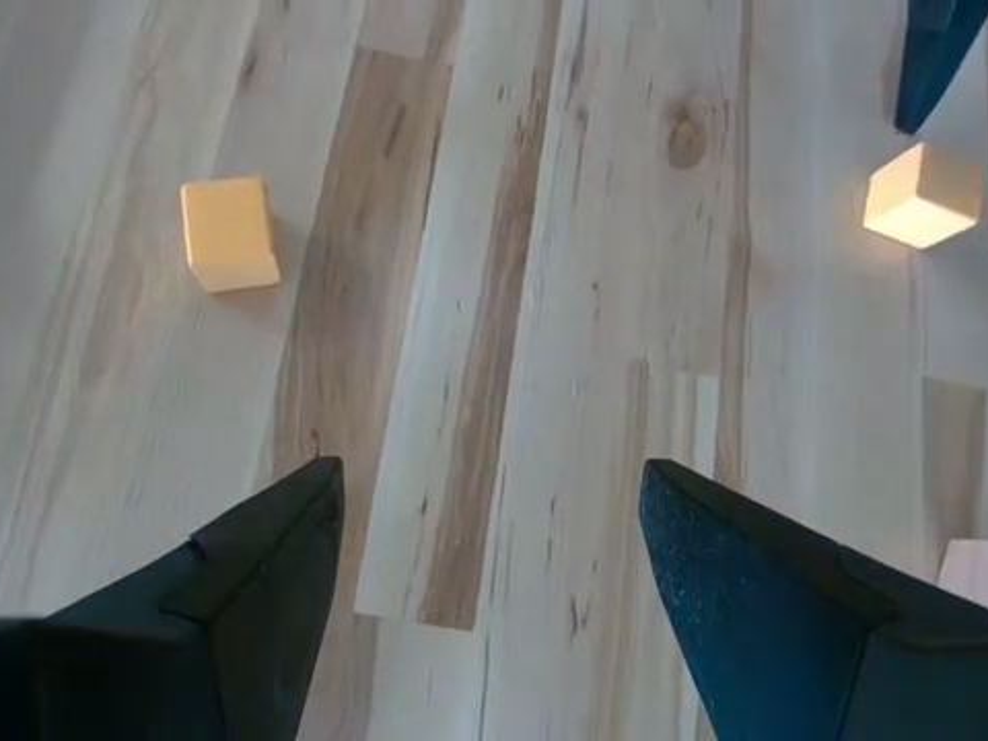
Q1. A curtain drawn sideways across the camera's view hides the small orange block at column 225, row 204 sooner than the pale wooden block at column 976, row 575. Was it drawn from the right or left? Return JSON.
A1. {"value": "left"}

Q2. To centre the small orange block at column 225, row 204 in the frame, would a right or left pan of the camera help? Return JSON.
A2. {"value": "left"}

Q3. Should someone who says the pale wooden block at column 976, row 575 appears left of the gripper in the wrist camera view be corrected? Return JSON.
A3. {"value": "yes"}

